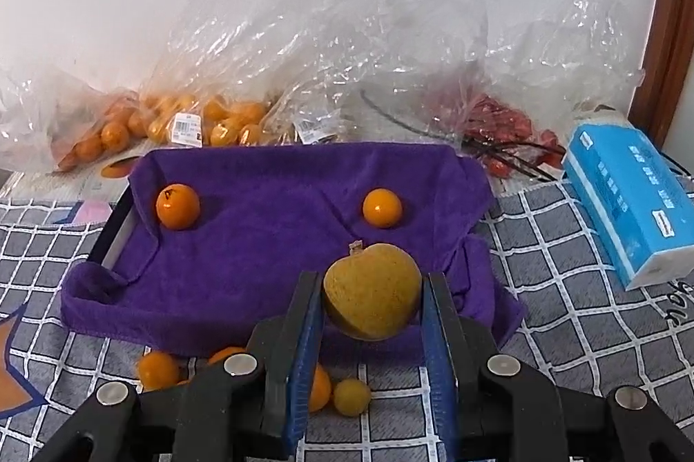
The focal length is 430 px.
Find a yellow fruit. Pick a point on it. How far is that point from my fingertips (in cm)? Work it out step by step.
Where the fingertips would meet: at (375, 294), depth ≈ 12.9 cm
Yellow fruit: at (373, 287), depth ≈ 10.9 cm
Ahead = object depth - fingertip depth = 10.9 - 12.9 = -2.0 cm
Right of the fingertips ≈ -0.1 cm
Down from the fingertips ≈ -0.7 cm
Distance = √(ahead² + right² + down²) = √((-2.0)² + (-0.1)² + (-0.7)²) = 2.1 cm
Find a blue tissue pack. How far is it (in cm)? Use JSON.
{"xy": [646, 219], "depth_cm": 28.8}
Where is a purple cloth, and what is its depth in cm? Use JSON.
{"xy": [281, 209], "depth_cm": 39.4}
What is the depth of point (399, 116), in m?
0.43
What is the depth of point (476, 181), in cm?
37.7
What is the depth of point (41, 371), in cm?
24.5
